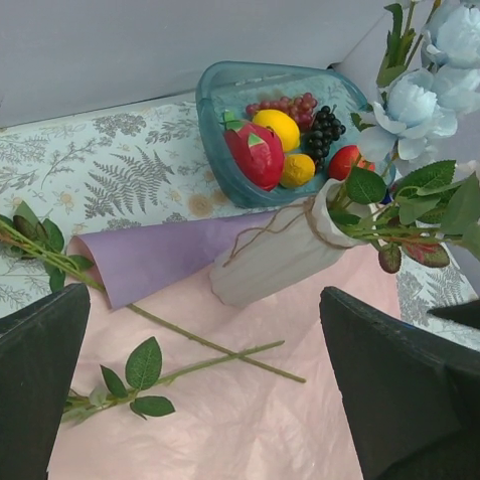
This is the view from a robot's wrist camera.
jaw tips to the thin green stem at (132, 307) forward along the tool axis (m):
0.173
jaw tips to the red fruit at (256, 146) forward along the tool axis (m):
0.387
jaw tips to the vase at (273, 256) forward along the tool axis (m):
0.187
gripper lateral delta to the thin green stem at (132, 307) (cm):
left 9.2
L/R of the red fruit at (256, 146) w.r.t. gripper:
right
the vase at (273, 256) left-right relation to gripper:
right
